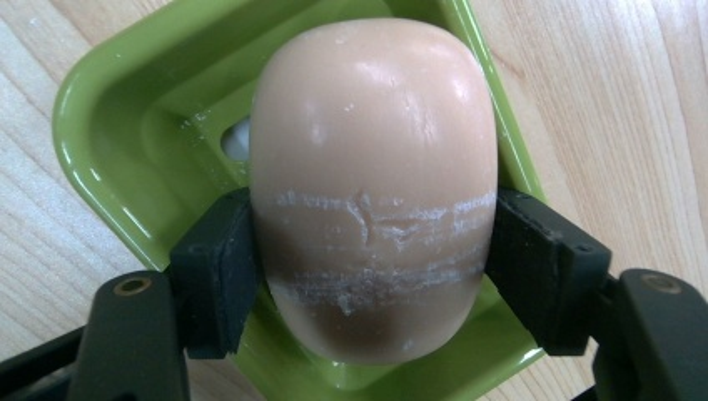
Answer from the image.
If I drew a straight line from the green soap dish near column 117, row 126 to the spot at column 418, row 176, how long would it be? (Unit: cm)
7 cm.

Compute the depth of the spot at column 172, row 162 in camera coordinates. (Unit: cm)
8 cm.

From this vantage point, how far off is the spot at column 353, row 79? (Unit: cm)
7 cm.

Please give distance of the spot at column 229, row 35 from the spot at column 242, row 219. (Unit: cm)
4 cm.

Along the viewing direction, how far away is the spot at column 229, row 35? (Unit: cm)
7 cm.

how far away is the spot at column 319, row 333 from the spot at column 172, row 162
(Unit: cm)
5 cm.

